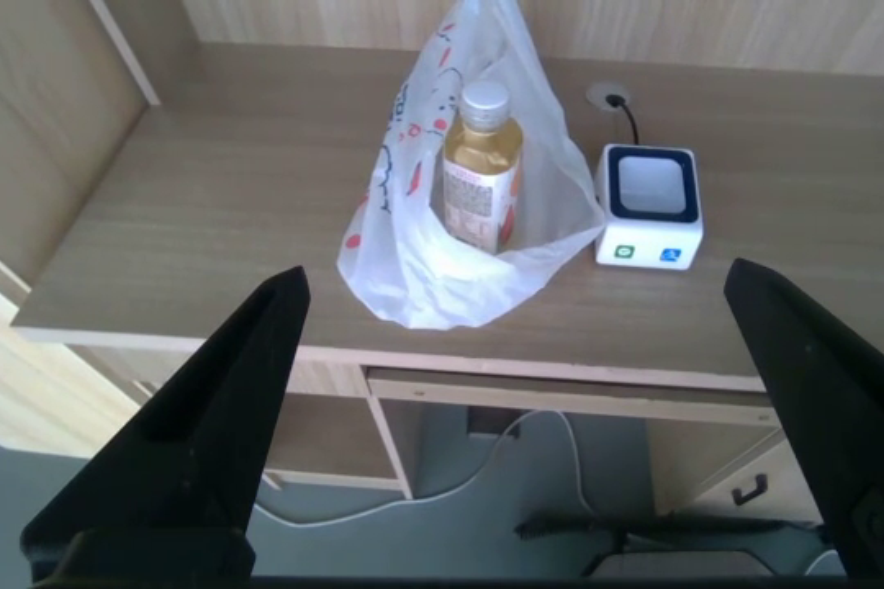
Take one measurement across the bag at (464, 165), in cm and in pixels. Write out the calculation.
Physical size ≈ 21.9 cm
Opposite edges: (385, 136), (603, 216)
Size in pixels = √((603 - 385)² + (216 - 136)²) = 232 px
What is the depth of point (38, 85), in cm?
54.0
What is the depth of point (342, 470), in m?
1.034
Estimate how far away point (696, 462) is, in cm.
90.3
